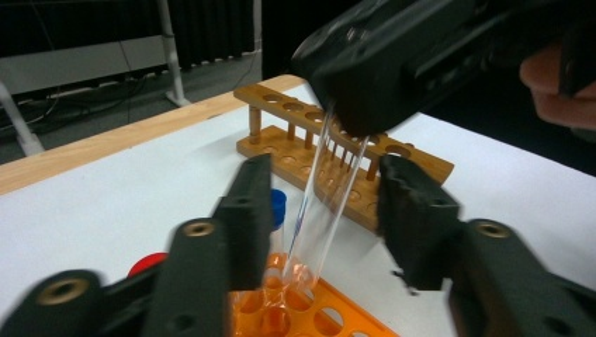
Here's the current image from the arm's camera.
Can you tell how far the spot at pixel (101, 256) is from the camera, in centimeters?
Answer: About 26.1 cm.
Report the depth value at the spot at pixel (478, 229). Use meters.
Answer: It's about 0.069 m away.
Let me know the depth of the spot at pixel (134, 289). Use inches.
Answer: Around 2.6 in.
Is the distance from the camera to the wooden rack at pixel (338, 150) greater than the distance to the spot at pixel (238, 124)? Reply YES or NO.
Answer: NO
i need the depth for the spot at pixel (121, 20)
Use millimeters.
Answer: Maybe 1725 mm.
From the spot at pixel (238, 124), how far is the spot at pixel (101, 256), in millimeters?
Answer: Estimated: 257 mm.
